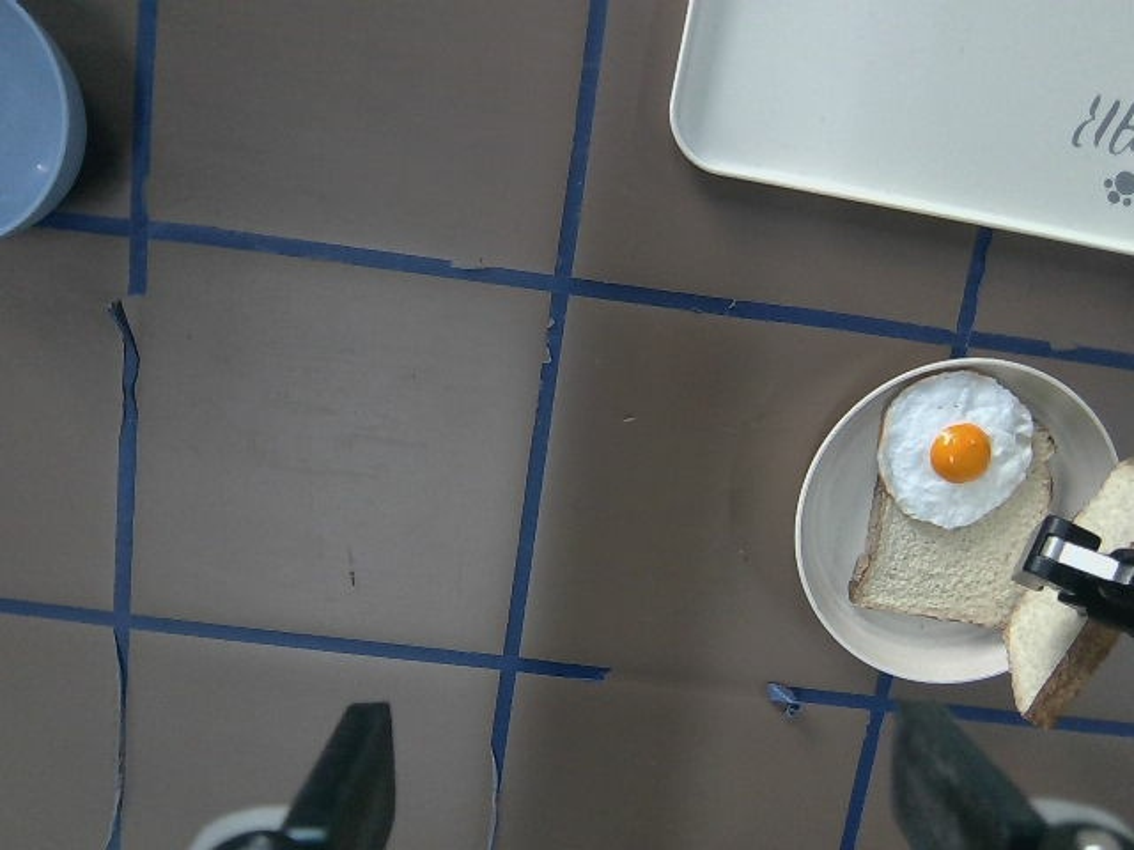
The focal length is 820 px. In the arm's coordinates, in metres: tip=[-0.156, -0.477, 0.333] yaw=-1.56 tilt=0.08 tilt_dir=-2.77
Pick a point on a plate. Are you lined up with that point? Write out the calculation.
Plate: pixel (908, 647)
Spot straight below the gripper: (576, 423)
Gap right in the picture ≈ 0.204 m
Gap up in the picture ≈ -0.142 m
Picture right, in the arm's axes = (cos(yaw), sin(yaw)) = (cos(-1.56), sin(-1.56)) = (0.011, -1.000)
Picture up, in the arm's axes = (-sin(yaw), cos(yaw)) = (1.000, 0.011)
Move = gap right · picture right + gap up · picture up = 0.204 · (0.011, -1.000) + (-0.142) · (1.000, 0.011) = (-0.140, -0.206) m
New position = tip + move = (-0.156, -0.477) + (-0.140, -0.206) = (-0.296, -0.683) m
Distance to move = √((-0.140)² + (-0.206)²) = 0.249 m
Lined up (within 0.02 m)? 0.249 ≥ 0.02, so no
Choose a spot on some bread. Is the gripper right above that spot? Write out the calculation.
Bread: pixel (1056, 647)
Spot straight below the gripper: (576, 423)
Gap right in the picture ≈ 0.230 m
Gap up in the picture ≈ -0.093 m
Picture right, in the arm's axes = (cos(yaw), sin(yaw)) = (cos(-1.56), sin(-1.56)) = (0.011, -1.000)
Picture up, in the arm's axes = (-sin(yaw), cos(yaw)) = (1.000, 0.011)
Move = gap right · picture right + gap up · picture up = 0.230 · (0.011, -1.000) + (-0.093) · (1.000, 0.011) = (-0.090, -0.231) m
New position = tip + move = (-0.156, -0.477) + (-0.090, -0.231) = (-0.246, -0.708) m
Distance to move = √((-0.090)² + (-0.231)²) = 0.248 m
Lined up (within 0.02 m)? 0.248 ≥ 0.02, so no
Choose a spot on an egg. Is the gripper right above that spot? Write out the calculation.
Egg: pixel (954, 447)
Spot straight below the gripper: (576, 423)
Gap right in the picture ≈ 0.213 m
Gap up in the picture ≈ -0.010 m
Picture right, in the arm's axes = (cos(yaw), sin(yaw)) = (cos(-1.56), sin(-1.56)) = (0.011, -1.000)
Picture up, in the arm's axes = (-sin(yaw), cos(yaw)) = (1.000, 0.011)
Move = gap right · picture right + gap up · picture up = 0.213 · (0.011, -1.000) + (-0.010) · (1.000, 0.011) = (-0.008, -0.213) m
New position = tip + move = (-0.156, -0.477) + (-0.008, -0.213) = (-0.164, -0.690) m
Distance to move = √((-0.008)² + (-0.213)²) = 0.213 m
Lined up (within 0.02 m)? 0.213 ≥ 0.02, so no
